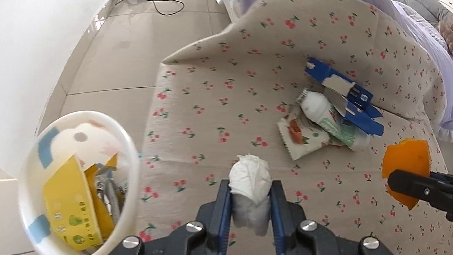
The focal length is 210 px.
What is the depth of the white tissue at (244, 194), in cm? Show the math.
True size ~ 1.9 cm
Opposite edges: (232, 194), (268, 195)
Apparent size = sqrt((268 - 232)**2 + (195 - 194)**2) = 36 px
Depth = focal length * true size / apparent size = 210 * 1.9 / 36 = 11.1 cm
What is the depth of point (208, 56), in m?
0.27
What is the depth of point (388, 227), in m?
0.21
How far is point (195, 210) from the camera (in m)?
0.17
